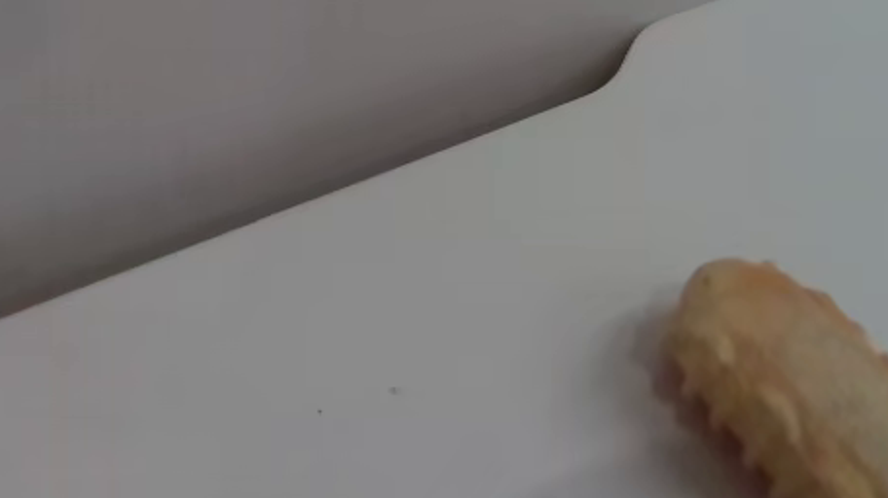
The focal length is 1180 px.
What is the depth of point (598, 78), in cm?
51.9
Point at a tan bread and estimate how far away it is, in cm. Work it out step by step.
Pixel: (834, 421)
Edge pixels: (742, 447), (858, 326)
Size in pixels = √((858 - 742)² + (447 - 326)²) = 168 px
Real size ≈ 5.2 cm
Depth = focal length · real size / size in pixels = 1180 · 5.2 / 168 = 36.5 cm
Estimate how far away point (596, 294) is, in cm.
40.8
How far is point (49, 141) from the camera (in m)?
0.358
